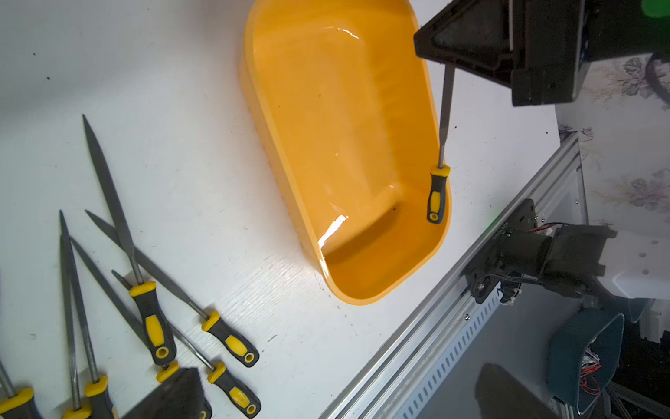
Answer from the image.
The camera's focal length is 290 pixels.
what depth is point (661, 269) at
[mm]
Close to 321 millimetres.

what depth is point (165, 140) at
[mm]
Close to 227 millimetres.

what depth is point (145, 128) at
[mm]
Close to 220 millimetres.

what depth is point (653, 219) at
[mm]
Close to 583 millimetres.

what depth is point (465, 353) at
[mm]
Close to 464 millimetres.

what depth is point (221, 147) at
[mm]
Close to 248 millimetres.

